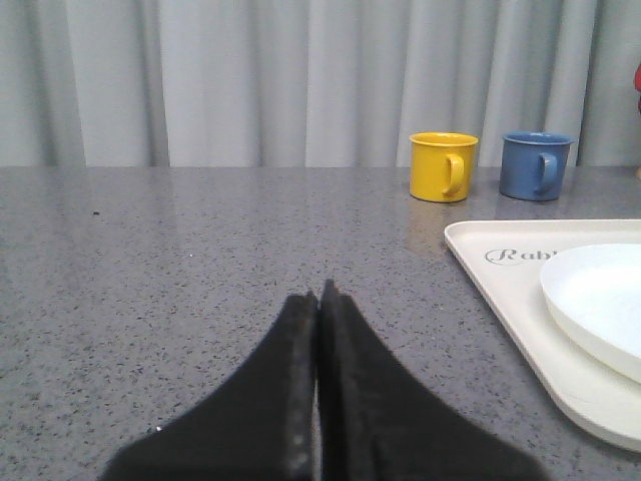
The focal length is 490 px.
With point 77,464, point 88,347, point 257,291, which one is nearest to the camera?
point 77,464

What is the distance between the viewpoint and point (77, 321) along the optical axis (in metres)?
0.317

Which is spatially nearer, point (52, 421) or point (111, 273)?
point (52, 421)

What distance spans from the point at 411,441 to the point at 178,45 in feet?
2.259

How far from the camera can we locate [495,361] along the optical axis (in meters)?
0.277

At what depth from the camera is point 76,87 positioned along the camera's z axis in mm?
677

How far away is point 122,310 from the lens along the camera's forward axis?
0.329m

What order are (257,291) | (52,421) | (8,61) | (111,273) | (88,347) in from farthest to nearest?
1. (8,61)
2. (111,273)
3. (257,291)
4. (88,347)
5. (52,421)

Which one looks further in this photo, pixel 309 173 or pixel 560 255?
pixel 309 173

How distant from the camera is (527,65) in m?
0.692

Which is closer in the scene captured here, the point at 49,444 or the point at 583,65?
the point at 49,444

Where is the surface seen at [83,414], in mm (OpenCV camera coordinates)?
(-113, 93, 236)

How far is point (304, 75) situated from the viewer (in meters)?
0.695

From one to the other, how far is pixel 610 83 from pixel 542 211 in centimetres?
31.5

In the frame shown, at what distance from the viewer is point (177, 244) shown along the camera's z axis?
0.441 m

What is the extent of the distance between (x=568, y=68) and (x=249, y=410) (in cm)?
75.7

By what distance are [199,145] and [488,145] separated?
1.389 ft

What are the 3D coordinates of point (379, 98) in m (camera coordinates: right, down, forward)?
(0.084, -0.174, 0.714)

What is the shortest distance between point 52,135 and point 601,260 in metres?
0.712

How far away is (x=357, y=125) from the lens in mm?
721

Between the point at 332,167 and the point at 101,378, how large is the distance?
51.2 centimetres

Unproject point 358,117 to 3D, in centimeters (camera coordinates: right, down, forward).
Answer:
(5.4, -14.7, 71.9)

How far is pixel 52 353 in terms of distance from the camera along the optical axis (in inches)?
11.16
